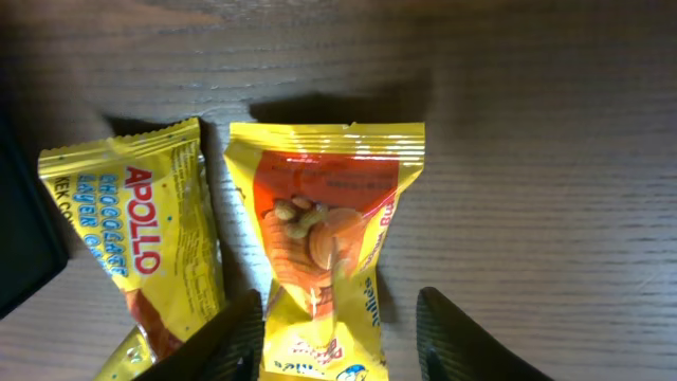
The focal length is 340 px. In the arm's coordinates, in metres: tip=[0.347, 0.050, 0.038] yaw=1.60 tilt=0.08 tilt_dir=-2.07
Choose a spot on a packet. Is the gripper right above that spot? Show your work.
Packet: at (323, 175)
Spot straight below the gripper: (338, 280)
Gap right in the picture ≈ -0.006 m
Gap up in the picture ≈ 0.031 m
Picture right, in the arm's axes = (cos(yaw), sin(yaw)) = (cos(1.60), sin(1.60)) = (-0.029, 1.000)
Picture up, in the arm's axes = (-sin(yaw), cos(yaw)) = (-1.000, -0.029)
Move = gap right · picture right + gap up · picture up = -0.006 · (-0.029, 1.000) + 0.031 · (-1.000, -0.029) = (-0.031, -0.007) m
Goal = tip + move = (0.347, 0.050) + (-0.031, -0.007) = (0.316, 0.043) m
Length of the move = √((-0.031)² + (-0.007)²) = 0.032 m
Lined up (within 0.02 m)? 0.032 ≥ 0.02, so no
